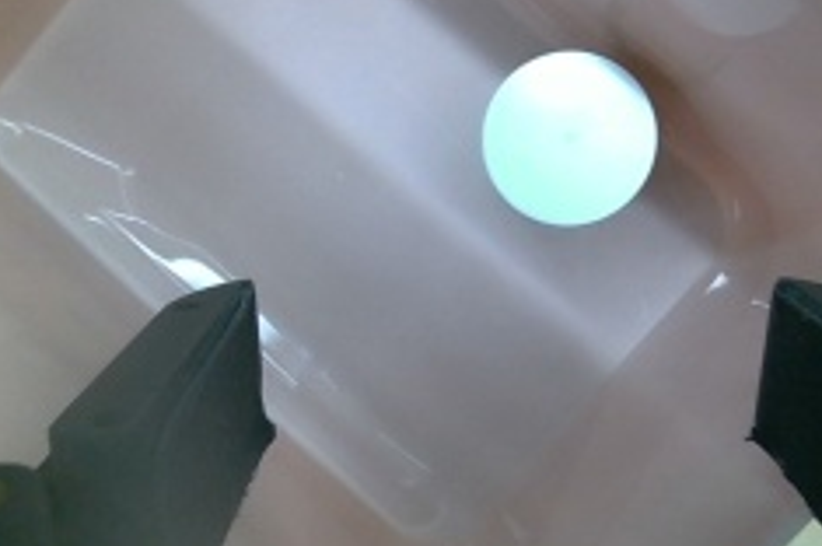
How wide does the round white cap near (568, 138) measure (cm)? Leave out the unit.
3.9
